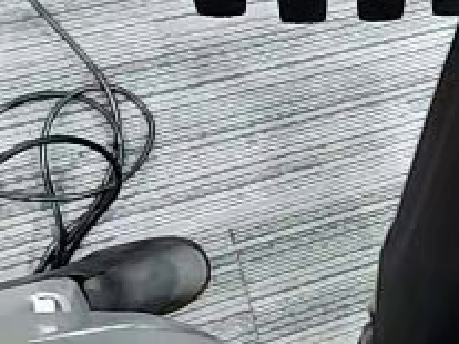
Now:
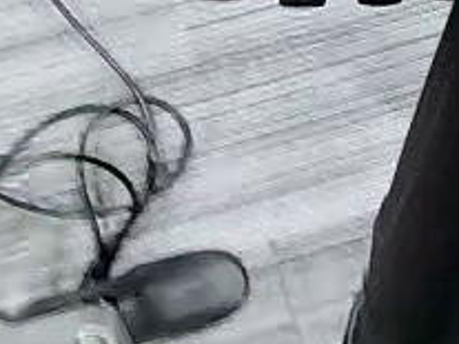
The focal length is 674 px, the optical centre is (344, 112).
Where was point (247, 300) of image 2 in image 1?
[207, 287]
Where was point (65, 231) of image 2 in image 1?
[22, 218]
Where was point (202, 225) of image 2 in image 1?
[163, 213]
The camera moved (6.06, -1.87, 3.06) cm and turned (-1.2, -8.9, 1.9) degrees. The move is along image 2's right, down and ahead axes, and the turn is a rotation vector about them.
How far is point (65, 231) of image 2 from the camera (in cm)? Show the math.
In image 1: (22, 218)
Lens distortion: small
Corrected for the turn = (22, 218) rotated by (1.2, 8.9, -1.9) degrees = (147, 206)
Disparity in x = 147 - 65 = 82 px
Pixels from centre = 147 - 344 = -197 px
Depth = (focal length * move right - pixels from centre * move ahead) / disparity = (674 * 6.06 - (-197) * 3.06) / 82 = (4084.44 - (-602.82)) / 82 = 4687.26 / 82 = 57.2 cm
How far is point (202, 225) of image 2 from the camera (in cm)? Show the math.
In image 1: (163, 213)
Lens distortion: small
Corrected for the turn = (163, 213) rotated by (1.2, 8.9, -1.9) degrees = (275, 200)
Disparity in x = 275 - 202 = 73 px
Pixels from centre = 275 - 344 = -69 px
Depth = (focal length * move right - pixels from centre * move ahead) / disparity = (674 * 6.06 - (-69) * 3.06) / 73 = (4084.44 - (-211.14)) / 73 = 4295.58 / 73 = 58.8 cm
